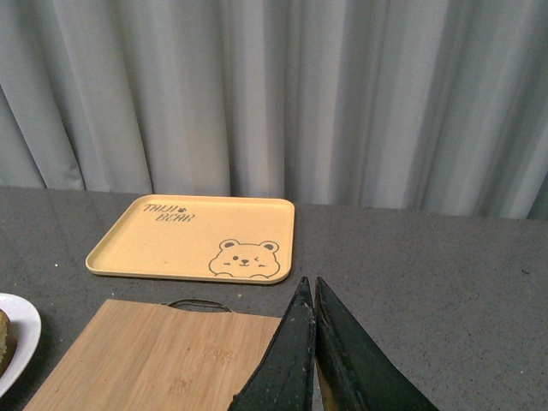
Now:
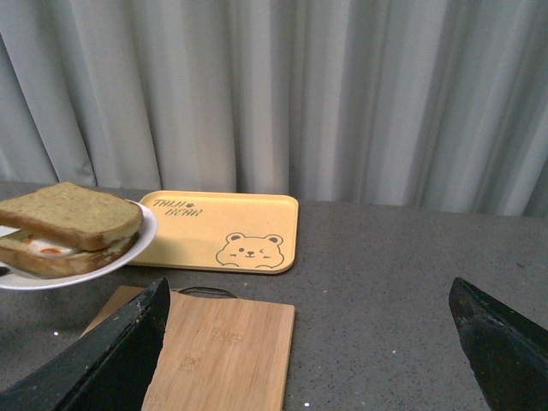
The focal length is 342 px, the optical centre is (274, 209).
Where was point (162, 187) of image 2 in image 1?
[153, 190]
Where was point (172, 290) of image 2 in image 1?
[162, 303]
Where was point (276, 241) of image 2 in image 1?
[272, 248]
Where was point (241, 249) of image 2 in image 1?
[235, 257]
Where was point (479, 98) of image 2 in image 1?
[481, 98]
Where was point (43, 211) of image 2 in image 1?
moved
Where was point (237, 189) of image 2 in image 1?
[231, 193]
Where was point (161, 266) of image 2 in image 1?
[151, 277]
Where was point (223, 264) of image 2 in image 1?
[216, 273]
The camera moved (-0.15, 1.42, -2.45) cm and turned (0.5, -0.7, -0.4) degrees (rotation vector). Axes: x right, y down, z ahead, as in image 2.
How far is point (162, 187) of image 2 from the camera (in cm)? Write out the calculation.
Same point in image 1: (153, 190)
Lens distortion: small
With the camera's turn undone = (153, 190) rotated by (-0.5, 0.7, 0.4) degrees = (158, 192)
Disparity in y = 192 - 187 = 5 px, too small to triangulate
Depth ≈ 76.2 cm
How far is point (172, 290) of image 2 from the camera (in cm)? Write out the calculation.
Same point in image 1: (162, 303)
Lens distortion: small
With the camera's turn undone = (162, 303) rotated by (-0.5, 0.7, 0.4) degrees = (166, 305)
Disparity in y = 305 - 290 = 15 px
Pixels from centre = 305 - 209 = 96 px
Depth = (focal length · move down - pixels from centre · move ahead) / disparity = (342 · 1.42 - 96 · (-2.45)) / 15 = (485.64 - (-235.2)) / 15 = 720.84 / 15 = 48.1 cm
